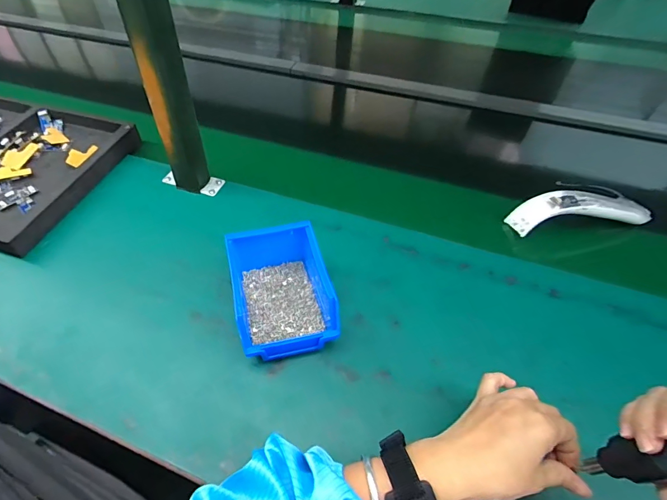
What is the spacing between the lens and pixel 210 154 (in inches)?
27.85

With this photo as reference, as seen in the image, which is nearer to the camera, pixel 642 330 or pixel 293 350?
pixel 293 350

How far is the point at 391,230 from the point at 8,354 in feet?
1.688

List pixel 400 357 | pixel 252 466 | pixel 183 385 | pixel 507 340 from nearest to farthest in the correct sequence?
pixel 252 466, pixel 183 385, pixel 400 357, pixel 507 340

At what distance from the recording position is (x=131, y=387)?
1.296 ft

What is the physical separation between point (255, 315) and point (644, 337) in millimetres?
487

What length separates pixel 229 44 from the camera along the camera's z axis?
5.675 feet

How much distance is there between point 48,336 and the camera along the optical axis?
1.397ft

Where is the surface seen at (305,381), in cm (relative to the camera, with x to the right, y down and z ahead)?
(-3.4, 14.7, 42.2)

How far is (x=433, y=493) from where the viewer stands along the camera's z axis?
28.6cm

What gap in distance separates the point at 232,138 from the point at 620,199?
635mm

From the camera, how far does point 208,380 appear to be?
41.0 centimetres

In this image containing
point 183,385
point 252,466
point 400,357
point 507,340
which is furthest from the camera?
point 507,340

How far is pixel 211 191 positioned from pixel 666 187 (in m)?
1.274

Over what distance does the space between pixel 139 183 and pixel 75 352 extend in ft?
0.939

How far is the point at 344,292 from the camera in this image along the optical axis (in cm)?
49.6

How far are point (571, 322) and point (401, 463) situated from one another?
1.151 feet

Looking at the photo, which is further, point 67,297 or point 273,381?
point 67,297

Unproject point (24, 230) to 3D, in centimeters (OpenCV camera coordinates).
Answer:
(-42.8, -2.7, 47.5)

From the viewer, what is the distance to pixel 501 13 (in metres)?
1.104

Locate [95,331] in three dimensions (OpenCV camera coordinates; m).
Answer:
(-0.298, 0.102, 0.439)

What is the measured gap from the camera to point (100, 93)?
1.883 m

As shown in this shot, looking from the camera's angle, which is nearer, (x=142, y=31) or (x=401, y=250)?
(x=142, y=31)
